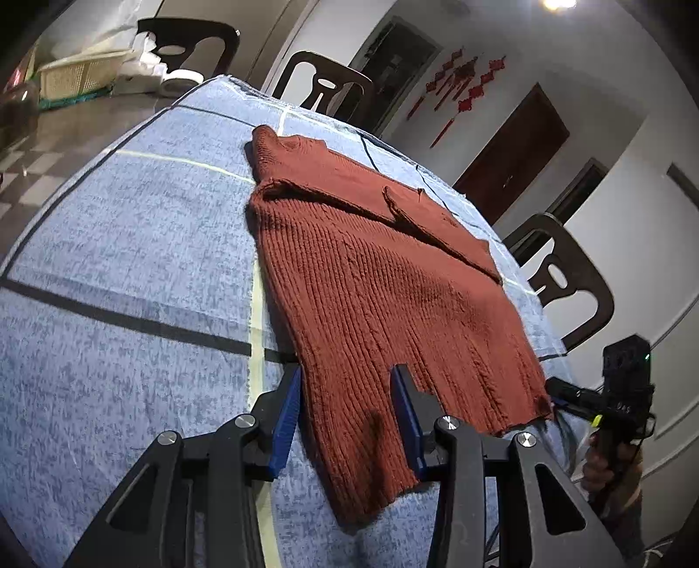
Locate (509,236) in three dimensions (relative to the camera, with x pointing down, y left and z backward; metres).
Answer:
(-0.195, -0.500, -0.698)

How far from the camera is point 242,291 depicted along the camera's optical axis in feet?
0.44

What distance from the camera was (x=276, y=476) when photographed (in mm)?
65

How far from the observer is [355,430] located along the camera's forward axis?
111mm

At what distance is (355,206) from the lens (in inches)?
9.57

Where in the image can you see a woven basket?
[79,77]

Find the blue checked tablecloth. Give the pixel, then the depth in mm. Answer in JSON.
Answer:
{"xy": [131, 262], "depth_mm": 105}

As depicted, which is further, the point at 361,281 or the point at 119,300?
the point at 361,281

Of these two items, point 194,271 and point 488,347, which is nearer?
point 194,271

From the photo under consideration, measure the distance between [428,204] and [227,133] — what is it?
31.1 centimetres

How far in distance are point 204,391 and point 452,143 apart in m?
2.82

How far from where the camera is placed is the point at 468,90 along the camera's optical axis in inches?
75.03

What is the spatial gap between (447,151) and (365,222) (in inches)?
102.60

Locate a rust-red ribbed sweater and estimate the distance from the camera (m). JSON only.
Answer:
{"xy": [371, 284], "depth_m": 0.178}

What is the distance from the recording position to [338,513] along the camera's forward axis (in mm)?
88

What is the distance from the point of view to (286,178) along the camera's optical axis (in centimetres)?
20.5

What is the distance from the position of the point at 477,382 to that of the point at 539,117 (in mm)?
2973

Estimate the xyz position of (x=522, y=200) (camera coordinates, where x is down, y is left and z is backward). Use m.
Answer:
(-1.128, -1.997, -2.414)

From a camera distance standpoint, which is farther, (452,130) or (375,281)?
(452,130)

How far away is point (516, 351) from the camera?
0.23 m
